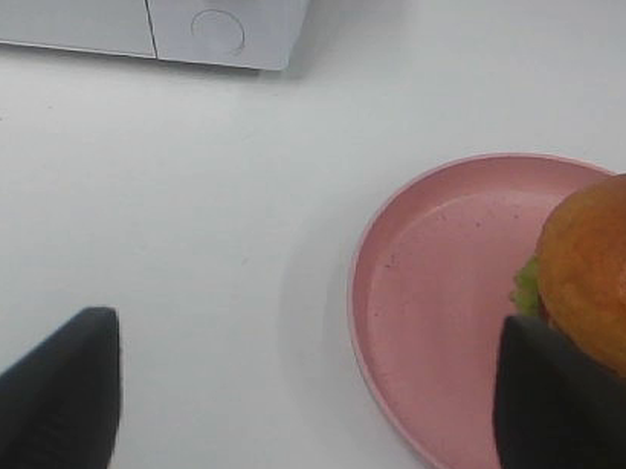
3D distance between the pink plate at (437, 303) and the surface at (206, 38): 23.5 cm
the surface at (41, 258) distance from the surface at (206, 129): 13.4 cm
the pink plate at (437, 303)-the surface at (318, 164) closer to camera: the pink plate at (437, 303)
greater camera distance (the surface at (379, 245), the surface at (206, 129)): the surface at (206, 129)
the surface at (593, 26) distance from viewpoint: 54.9 cm
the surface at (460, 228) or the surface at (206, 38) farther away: the surface at (206, 38)
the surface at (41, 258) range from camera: 44.6 cm
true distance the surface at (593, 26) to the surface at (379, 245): 26.4 cm
